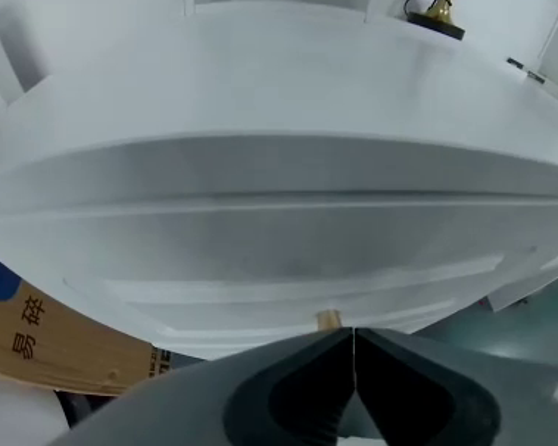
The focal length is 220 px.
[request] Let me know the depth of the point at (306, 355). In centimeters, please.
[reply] 7.7
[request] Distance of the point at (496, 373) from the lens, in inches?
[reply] 1.4
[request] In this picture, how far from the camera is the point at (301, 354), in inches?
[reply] 3.1
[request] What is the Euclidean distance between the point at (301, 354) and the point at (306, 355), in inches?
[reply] 0.1
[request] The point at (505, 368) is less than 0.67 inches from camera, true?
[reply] No
